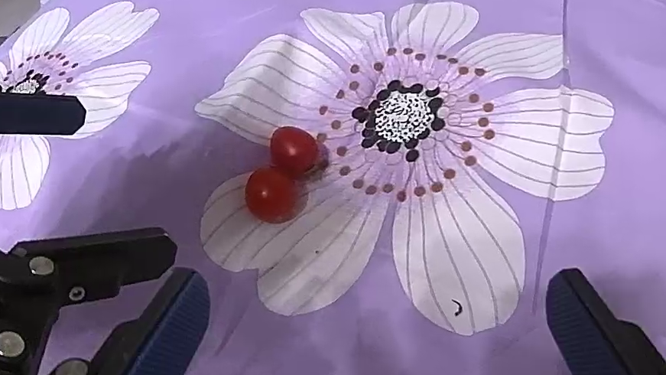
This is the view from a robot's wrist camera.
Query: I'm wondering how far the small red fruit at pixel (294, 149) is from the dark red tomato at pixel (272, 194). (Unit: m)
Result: The distance is about 0.029 m.
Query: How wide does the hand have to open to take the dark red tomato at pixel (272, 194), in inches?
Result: I'd say 1.1 in.
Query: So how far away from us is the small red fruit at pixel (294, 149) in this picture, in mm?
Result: The depth is 249 mm.
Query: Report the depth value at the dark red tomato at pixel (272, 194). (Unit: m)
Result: The dark red tomato at pixel (272, 194) sits about 0.235 m away.
